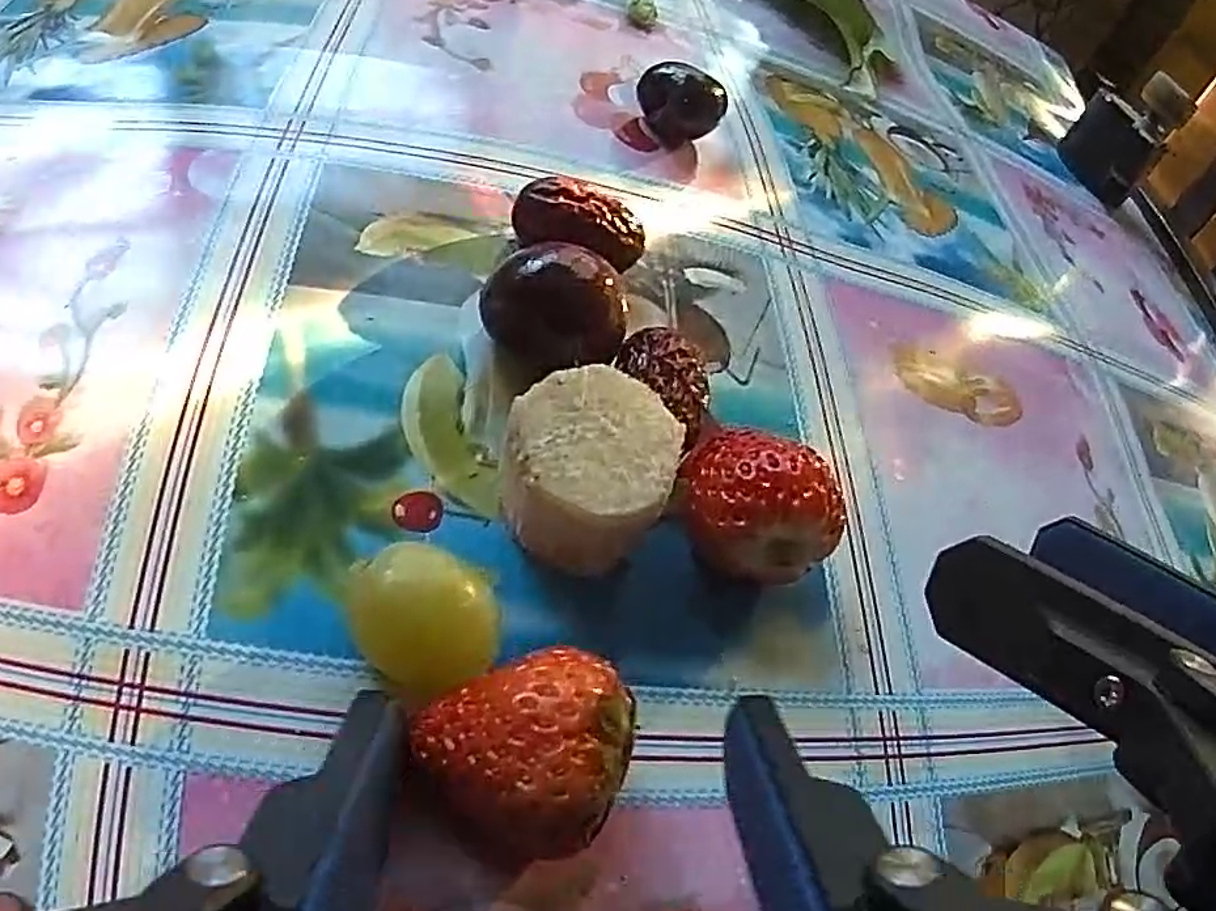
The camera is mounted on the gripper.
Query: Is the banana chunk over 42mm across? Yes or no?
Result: No.
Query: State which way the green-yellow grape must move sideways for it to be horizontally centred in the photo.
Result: Right.
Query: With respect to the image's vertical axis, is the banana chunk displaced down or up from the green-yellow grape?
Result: Up.
